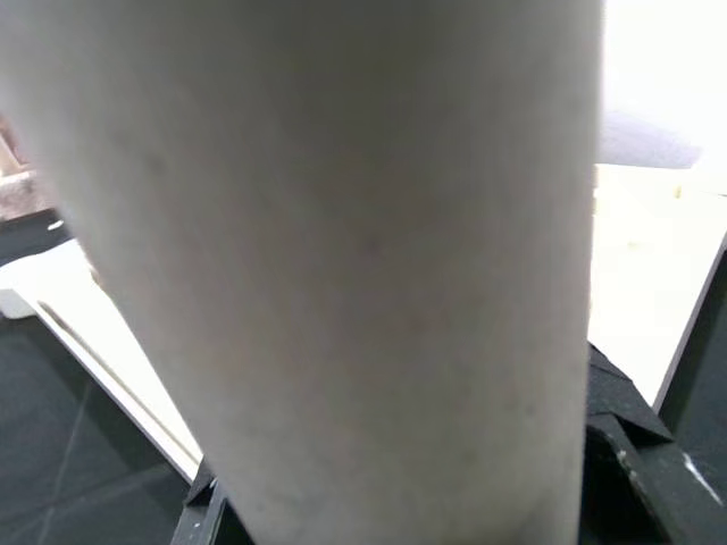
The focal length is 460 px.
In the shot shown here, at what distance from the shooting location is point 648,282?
222 millimetres

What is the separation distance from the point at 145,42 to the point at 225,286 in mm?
22

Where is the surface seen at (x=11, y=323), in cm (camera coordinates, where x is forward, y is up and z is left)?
(29.1, -3.5, 22.4)

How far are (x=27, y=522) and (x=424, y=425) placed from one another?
0.706 feet

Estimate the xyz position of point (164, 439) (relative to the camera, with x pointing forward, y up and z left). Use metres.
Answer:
(0.181, -0.068, 0.079)

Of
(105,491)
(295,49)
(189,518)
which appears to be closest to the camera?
(295,49)

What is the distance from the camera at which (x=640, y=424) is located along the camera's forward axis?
0.063 meters

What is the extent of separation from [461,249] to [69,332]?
25.6cm

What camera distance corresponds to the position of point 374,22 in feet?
0.118

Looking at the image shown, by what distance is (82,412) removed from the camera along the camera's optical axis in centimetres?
22.7

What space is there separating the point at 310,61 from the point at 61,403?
0.860 feet

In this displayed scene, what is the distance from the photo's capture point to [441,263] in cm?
4.4

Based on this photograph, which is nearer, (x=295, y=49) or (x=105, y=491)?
(x=295, y=49)

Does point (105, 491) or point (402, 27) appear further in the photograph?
point (105, 491)

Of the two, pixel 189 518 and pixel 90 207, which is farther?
pixel 189 518

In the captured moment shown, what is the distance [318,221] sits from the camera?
0.135ft

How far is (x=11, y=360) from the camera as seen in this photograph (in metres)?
0.264

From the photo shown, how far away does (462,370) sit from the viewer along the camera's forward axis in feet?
0.161

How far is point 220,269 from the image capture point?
0.141 feet

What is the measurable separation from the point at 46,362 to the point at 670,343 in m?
0.318

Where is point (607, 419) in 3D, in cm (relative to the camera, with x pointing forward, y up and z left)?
(6.3, -2.1, -3.3)

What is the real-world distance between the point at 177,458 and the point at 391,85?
0.578 feet

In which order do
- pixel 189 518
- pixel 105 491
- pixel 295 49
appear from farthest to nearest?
pixel 105 491, pixel 189 518, pixel 295 49
